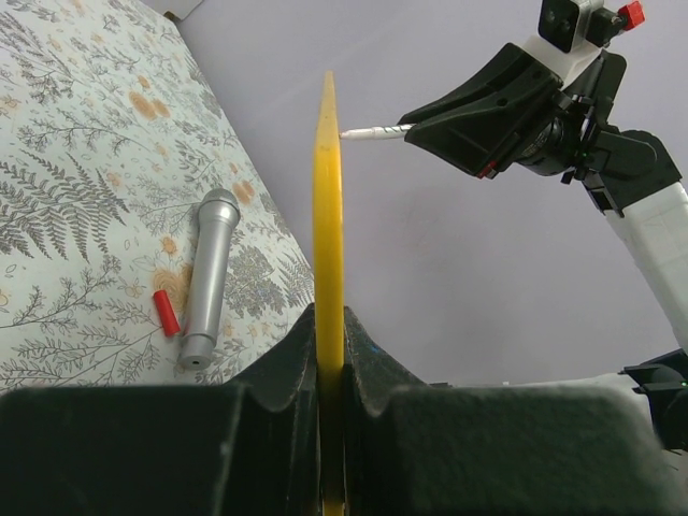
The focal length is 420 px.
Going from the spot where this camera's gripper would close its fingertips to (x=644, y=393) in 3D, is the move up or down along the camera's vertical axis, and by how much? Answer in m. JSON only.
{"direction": "down", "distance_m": 0.112}

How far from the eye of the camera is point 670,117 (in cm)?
61.5

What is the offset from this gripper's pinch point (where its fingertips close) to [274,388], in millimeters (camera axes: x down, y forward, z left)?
(4, -75, 9)

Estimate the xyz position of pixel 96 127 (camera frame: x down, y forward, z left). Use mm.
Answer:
(-135, 420, 241)

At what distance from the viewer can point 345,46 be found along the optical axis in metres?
0.73

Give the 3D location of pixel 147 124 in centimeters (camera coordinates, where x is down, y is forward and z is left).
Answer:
(-16.7, 50.8, 22.8)

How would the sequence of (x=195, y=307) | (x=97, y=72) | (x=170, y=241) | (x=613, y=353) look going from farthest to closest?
(x=613, y=353)
(x=97, y=72)
(x=170, y=241)
(x=195, y=307)

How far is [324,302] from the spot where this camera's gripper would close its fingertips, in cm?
6.3

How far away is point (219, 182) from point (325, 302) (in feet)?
1.82

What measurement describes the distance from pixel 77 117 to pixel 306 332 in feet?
1.35

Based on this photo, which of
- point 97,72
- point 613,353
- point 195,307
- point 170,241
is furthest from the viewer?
point 613,353

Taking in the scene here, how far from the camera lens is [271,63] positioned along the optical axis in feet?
2.50

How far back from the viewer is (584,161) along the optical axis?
0.40 metres

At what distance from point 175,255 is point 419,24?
0.56m

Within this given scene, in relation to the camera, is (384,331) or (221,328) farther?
(384,331)

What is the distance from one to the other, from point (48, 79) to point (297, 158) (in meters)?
0.42

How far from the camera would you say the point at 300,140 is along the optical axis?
29.97 inches

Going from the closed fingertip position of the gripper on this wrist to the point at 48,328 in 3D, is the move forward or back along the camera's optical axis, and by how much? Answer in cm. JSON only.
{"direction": "forward", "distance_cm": 12.6}

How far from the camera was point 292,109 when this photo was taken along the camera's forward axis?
2.490 ft

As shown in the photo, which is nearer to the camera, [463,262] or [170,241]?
[170,241]

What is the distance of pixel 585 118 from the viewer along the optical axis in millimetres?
386

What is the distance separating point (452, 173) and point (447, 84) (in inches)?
5.76

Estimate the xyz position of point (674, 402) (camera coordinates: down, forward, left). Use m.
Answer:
(0.132, 0.391, -0.318)

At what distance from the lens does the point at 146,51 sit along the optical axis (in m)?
0.60

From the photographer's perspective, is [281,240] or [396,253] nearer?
[281,240]

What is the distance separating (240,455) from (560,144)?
1.456ft

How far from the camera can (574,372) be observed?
27.40 inches
